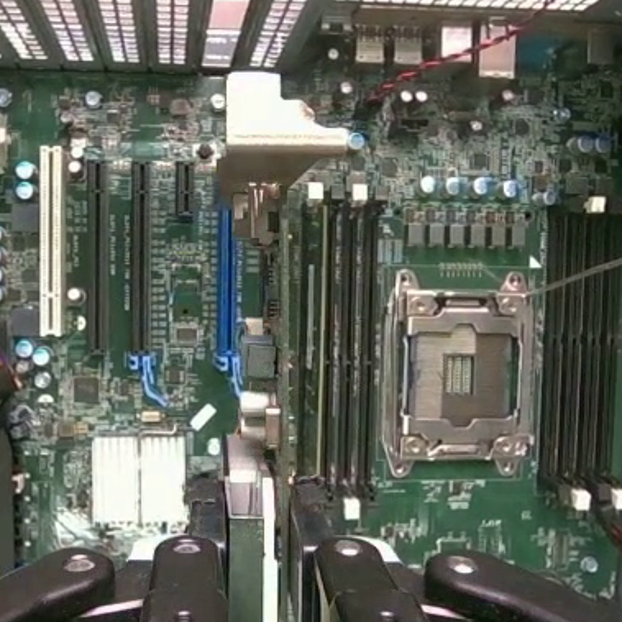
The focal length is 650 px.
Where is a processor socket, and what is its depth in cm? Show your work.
Pixel: (457, 345)
Edges: (457, 291), (457, 458)
Apparent size = 458 − 291 = 167 px
Actual size ≈ 8.3 cm
Depth = focal length × actual size ÷ apparent size = 650 × 8.3 ÷ 167 = 32.3 cm
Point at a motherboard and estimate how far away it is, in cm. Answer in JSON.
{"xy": [399, 320], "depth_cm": 31.3}
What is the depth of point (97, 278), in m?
0.302
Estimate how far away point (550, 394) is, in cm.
31.9
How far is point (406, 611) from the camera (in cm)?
8.6
